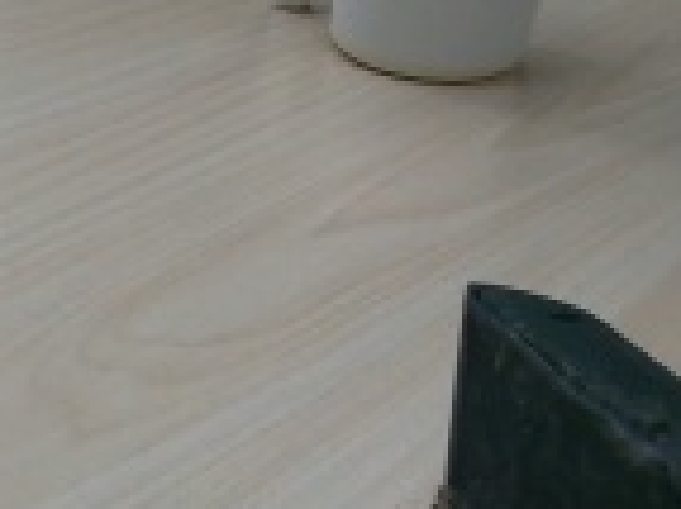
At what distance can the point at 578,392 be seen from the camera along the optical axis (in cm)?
8.5

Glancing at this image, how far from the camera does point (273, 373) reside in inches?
8.52

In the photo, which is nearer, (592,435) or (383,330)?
(592,435)

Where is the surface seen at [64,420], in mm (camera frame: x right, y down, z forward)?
(-53, 32, 191)

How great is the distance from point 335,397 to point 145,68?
0.184m

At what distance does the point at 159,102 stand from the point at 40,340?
136 millimetres

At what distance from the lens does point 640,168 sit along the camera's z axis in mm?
332

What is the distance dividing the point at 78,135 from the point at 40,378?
4.67 inches

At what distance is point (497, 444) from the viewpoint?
0.096 metres

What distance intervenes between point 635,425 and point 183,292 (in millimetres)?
168

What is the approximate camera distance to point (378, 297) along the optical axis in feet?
0.816

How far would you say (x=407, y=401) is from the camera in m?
0.216

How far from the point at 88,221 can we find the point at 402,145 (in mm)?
108

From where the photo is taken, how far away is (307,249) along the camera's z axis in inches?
10.35

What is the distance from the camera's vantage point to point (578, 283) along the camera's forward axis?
269 mm

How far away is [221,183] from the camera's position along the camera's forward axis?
287mm

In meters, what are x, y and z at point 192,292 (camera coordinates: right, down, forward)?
(-0.034, 0.009, 0.238)

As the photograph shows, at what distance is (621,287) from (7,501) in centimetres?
16.0

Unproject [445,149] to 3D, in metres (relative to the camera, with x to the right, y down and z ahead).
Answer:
(0.029, -0.031, 0.326)

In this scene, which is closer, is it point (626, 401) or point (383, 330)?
point (626, 401)
